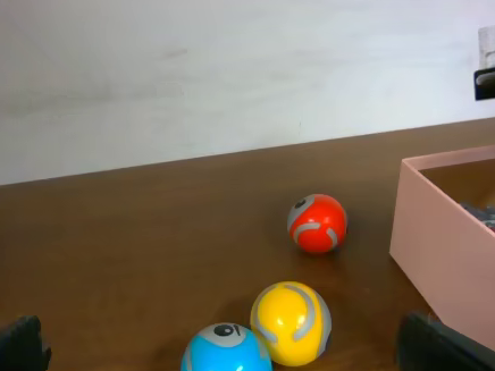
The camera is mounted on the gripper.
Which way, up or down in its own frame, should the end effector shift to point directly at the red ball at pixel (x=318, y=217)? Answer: down
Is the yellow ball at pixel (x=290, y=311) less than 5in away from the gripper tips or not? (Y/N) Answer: N
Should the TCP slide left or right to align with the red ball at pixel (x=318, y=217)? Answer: right
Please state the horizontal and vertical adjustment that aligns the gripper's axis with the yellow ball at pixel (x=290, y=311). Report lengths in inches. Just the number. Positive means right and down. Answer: (2, 4)
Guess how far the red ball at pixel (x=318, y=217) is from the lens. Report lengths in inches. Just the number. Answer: 14
